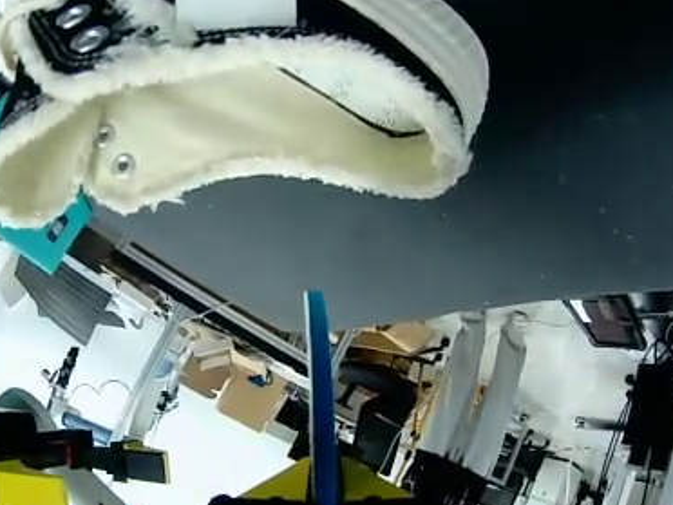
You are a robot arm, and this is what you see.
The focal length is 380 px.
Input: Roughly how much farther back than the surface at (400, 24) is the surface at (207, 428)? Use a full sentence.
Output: The camera's distance to the surface at (207, 428) is greater than its distance to the surface at (400, 24) by 8.6 feet.
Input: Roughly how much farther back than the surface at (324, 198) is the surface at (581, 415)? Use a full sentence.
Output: The camera's distance to the surface at (581, 415) is greater than its distance to the surface at (324, 198) by 6.5 feet.
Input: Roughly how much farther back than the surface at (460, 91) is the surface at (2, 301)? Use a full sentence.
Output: The camera's distance to the surface at (2, 301) is greater than its distance to the surface at (460, 91) by 7.2 feet.
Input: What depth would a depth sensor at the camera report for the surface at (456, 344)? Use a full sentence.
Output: Looking through the camera, the surface at (456, 344) is about 5.8 feet away.
